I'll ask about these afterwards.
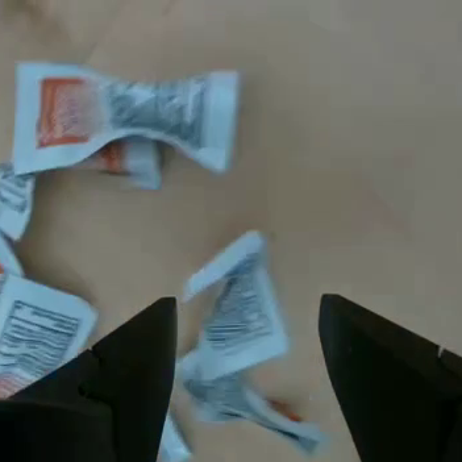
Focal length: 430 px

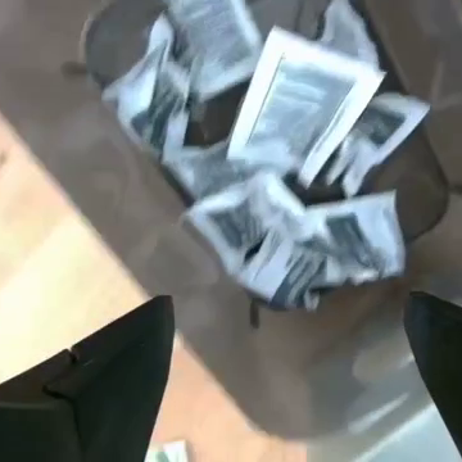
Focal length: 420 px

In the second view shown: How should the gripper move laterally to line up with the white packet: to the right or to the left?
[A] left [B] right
[B] right
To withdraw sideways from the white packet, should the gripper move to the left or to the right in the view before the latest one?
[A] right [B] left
[A] right
